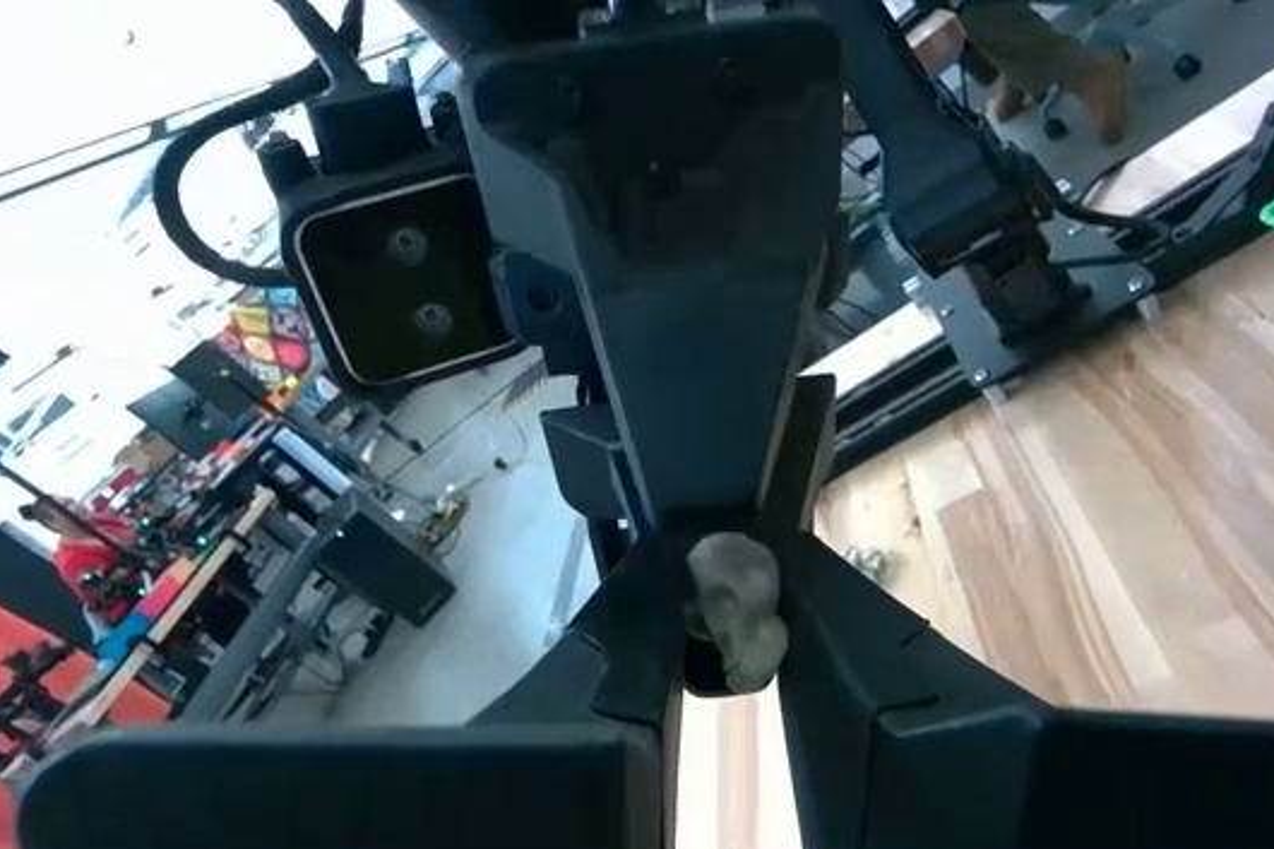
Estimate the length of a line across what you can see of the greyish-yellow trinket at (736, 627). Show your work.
Physical span ≈ 2.0 cm
Endpoints: (725, 531), (745, 694)
Span in the image = √((745 - 725)² + (694 - 531)²) = 164 px
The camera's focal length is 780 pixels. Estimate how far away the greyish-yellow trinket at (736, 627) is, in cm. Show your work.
Depth = focal length × physical span / span in the image = 780 × 2.0 / 164 = 9.5 cm
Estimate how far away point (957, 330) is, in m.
0.592
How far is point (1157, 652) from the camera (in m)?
0.349
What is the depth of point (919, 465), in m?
0.551
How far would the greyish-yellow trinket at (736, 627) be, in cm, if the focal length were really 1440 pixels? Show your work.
Depth = focal length × physical span / span in the image = 1440 × 2.0 / 164 = 17.6 cm
